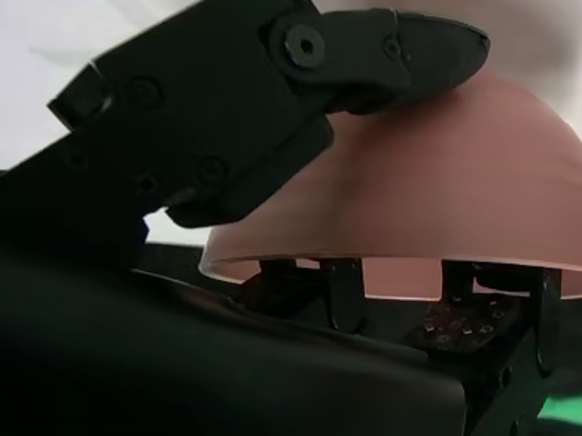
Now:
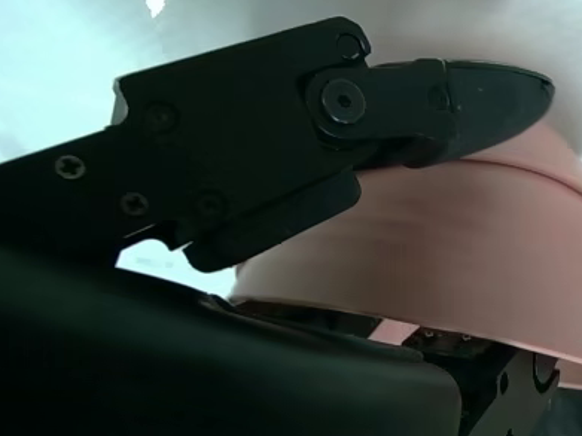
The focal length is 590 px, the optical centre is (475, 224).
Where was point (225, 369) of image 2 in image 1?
on the gripper
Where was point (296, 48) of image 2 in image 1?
on the gripper
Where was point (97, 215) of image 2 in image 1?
on the gripper
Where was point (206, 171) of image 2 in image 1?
on the gripper
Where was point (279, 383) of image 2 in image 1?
on the gripper
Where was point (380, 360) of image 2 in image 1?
on the gripper
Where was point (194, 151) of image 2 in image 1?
on the gripper
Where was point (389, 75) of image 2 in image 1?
on the gripper
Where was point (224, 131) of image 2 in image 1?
on the gripper
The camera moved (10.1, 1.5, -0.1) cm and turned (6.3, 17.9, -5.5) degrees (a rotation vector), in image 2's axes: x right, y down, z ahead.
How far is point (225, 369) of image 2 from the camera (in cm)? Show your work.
Same point in image 1: it moves with the camera, so can't triangulate
Estimated depth: about 6.3 cm
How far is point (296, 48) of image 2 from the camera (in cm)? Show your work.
Same point in image 1: it moves with the camera, so can't triangulate
Estimated depth: about 8.8 cm
